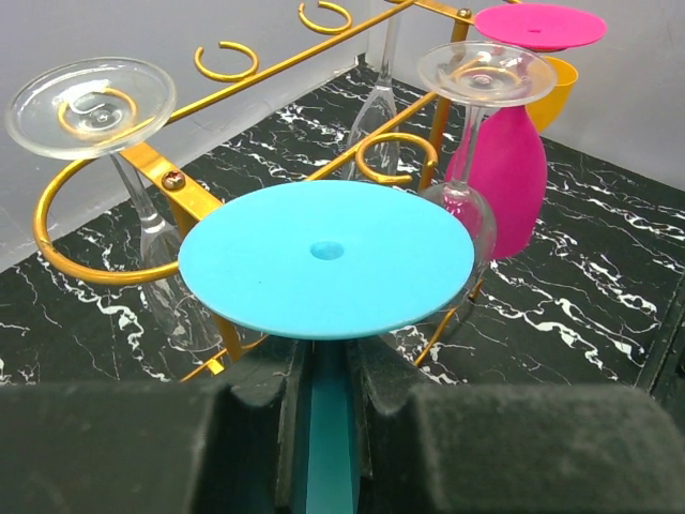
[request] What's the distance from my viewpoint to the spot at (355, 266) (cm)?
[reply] 10.6 cm.
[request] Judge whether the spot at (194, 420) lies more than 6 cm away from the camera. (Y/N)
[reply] N.
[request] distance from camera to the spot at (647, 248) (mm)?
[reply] 581 mm.
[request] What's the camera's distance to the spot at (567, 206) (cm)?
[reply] 63.8 cm.
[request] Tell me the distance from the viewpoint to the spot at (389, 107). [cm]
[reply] 36.6 cm.
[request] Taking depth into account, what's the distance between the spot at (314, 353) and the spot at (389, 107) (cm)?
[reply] 30.2 cm.
